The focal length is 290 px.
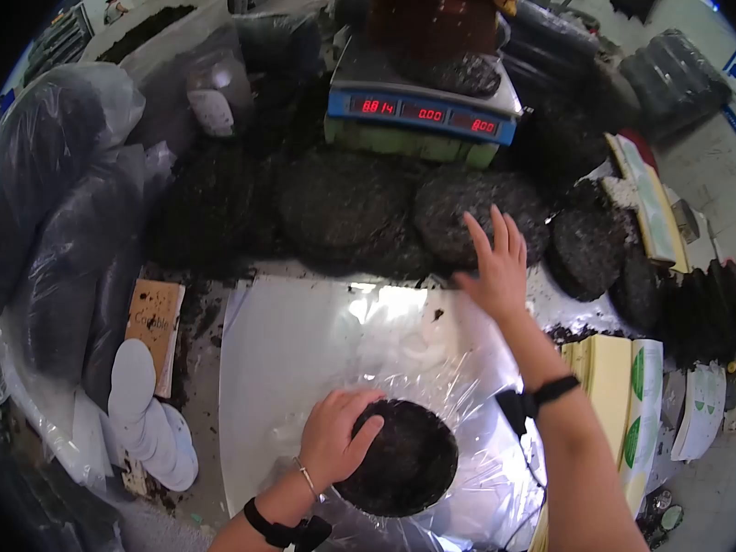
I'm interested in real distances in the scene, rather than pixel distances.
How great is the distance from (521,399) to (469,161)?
1.542ft

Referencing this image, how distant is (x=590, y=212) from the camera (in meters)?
0.531

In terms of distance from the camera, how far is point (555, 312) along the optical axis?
472mm

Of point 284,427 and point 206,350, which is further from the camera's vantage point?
point 206,350

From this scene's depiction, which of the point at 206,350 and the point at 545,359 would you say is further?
the point at 206,350

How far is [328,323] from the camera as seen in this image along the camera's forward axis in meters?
0.428

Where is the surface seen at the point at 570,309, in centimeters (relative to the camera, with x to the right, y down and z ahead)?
(41.6, 6.4, 47.4)

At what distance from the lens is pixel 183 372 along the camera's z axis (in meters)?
0.404

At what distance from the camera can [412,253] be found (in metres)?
0.449

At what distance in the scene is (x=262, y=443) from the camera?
36.1cm

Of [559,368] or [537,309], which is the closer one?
[559,368]

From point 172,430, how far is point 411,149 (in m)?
0.700

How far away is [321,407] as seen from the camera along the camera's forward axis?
1.123 feet

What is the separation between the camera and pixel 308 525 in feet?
0.862

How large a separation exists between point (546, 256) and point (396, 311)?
1.069 ft

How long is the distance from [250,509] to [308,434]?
0.136 meters

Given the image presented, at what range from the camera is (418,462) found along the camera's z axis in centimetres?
34.2

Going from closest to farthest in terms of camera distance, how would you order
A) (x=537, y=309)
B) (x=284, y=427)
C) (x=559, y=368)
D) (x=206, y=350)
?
(x=559, y=368) < (x=284, y=427) < (x=206, y=350) < (x=537, y=309)

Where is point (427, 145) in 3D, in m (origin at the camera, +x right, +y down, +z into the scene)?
(0.116, -0.267, 0.526)

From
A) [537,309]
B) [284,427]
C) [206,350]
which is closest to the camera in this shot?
[284,427]

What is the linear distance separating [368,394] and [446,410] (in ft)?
0.358

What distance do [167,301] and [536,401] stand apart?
60.3 centimetres

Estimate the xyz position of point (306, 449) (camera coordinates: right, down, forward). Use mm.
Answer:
(-80, 211, 295)
